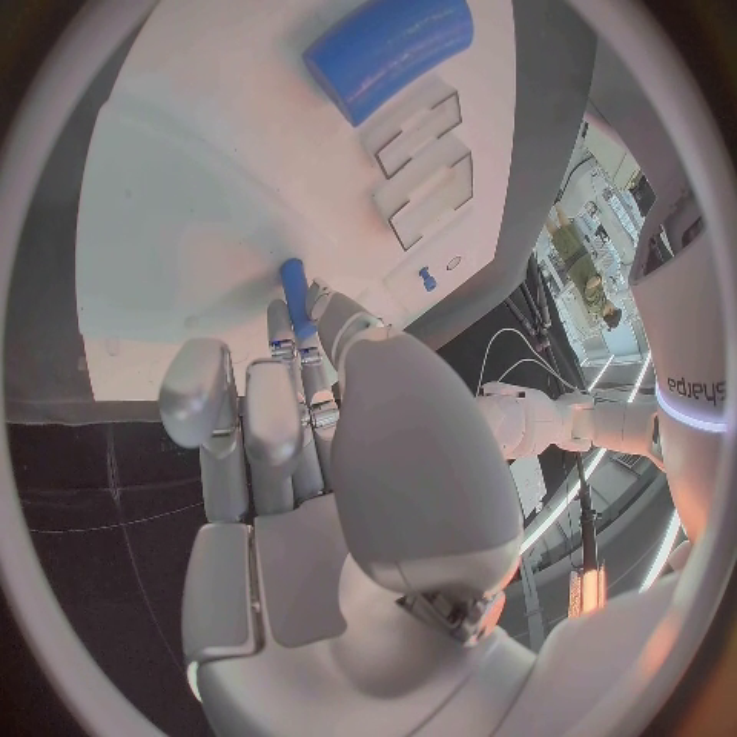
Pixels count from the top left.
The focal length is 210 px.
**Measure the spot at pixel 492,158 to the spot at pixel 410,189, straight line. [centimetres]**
roughly 9.5 centimetres

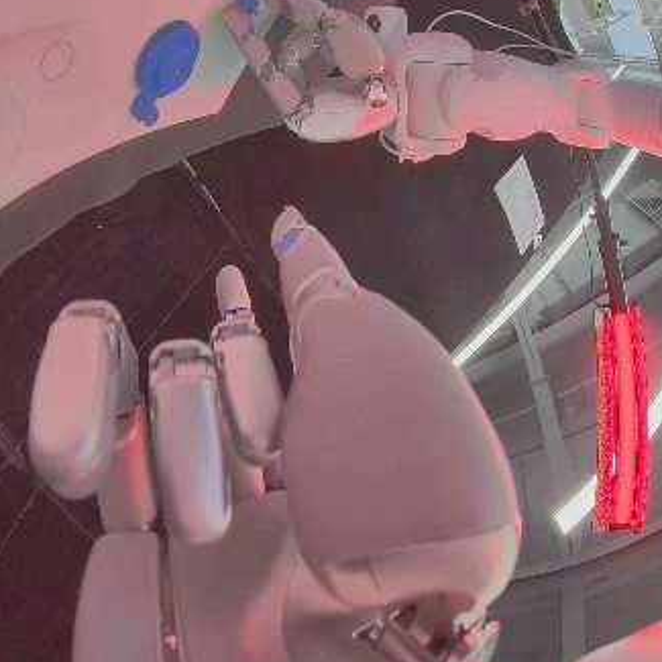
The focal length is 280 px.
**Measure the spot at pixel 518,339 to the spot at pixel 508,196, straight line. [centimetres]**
roughly 206.1 centimetres

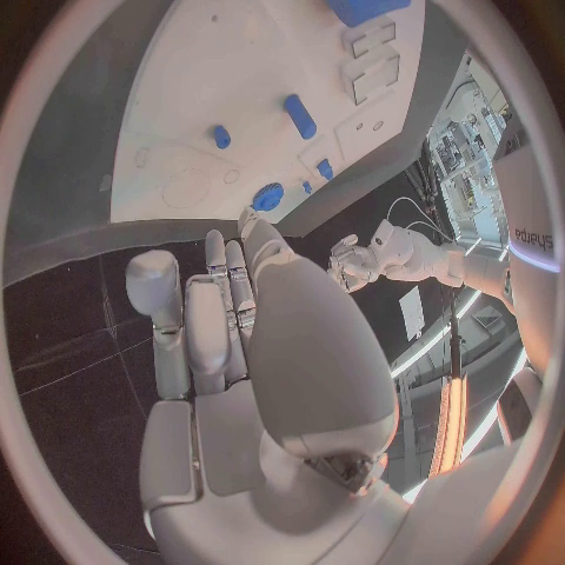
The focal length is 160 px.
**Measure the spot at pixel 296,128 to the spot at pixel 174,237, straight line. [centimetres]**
roughly 24.3 centimetres

